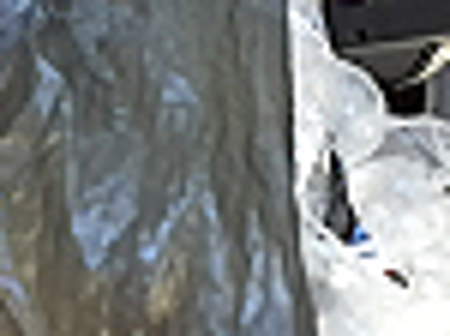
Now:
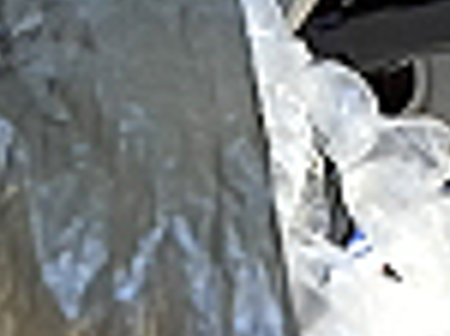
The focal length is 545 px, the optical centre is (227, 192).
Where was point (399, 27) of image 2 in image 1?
[423, 7]
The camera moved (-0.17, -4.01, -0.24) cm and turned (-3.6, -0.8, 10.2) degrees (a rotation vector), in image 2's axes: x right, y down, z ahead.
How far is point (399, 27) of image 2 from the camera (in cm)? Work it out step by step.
In image 1: (423, 7)
Lens distortion: small
Corrected for the turn = (423, 7) rotated by (3.6, 0.8, -10.2) degrees = (397, -67)
Disparity in y = -67 - 27 = -94 px
Pixels from centre = -67 - 192 = -259 px
Depth = (focal length * move down - pixels from centre * move ahead) / disparity = (545 * (-4.01) - (-259) * (-0.24)) / (-94) = (-2185.45 - 62.16) / (-94) = -2247.61 / (-94) = 23.9 cm
